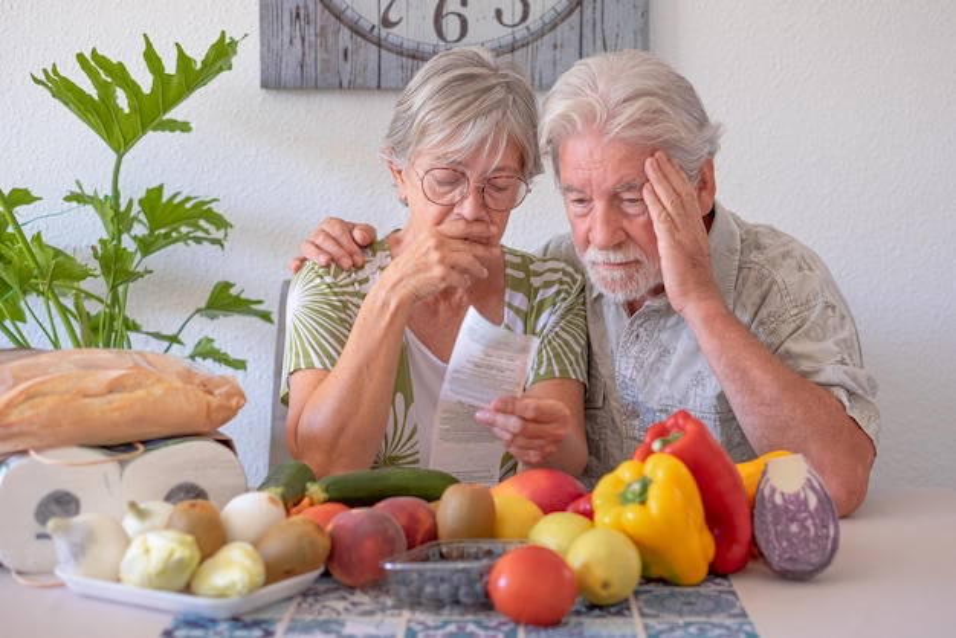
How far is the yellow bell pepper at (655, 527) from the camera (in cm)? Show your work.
Edge pixels: (655, 453), (655, 578)
Physical size ≈ 12.4 cm
Apparent size = 578 - 453 = 125 px
Focal length ≈ 1200 px
Depth = focal length · physical size / apparent size = 1200 · 12.4 / 125 = 119.0 cm
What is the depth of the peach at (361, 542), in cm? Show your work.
Edge pixels: (365, 507), (365, 587)
Physical size ≈ 7.8 cm
Apparent size = 587 - 507 = 80 px
Depth = focal length · physical size / apparent size = 1200 · 7.8 / 80 = 117.0 cm
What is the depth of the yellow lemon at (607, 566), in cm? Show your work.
Edge pixels: (603, 527), (603, 605)
Physical size ≈ 7.4 cm
Apparent size = 605 - 527 = 78 px
Depth = focal length · physical size / apparent size = 1200 · 7.4 / 78 = 113.8 cm
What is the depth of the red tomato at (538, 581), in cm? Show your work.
Edge pixels: (487, 585), (578, 585)
Physical size ≈ 8.2 cm
Apparent size = 578 - 487 = 91 px
Depth = focal length · physical size / apparent size = 1200 · 8.2 / 91 = 108.1 cm
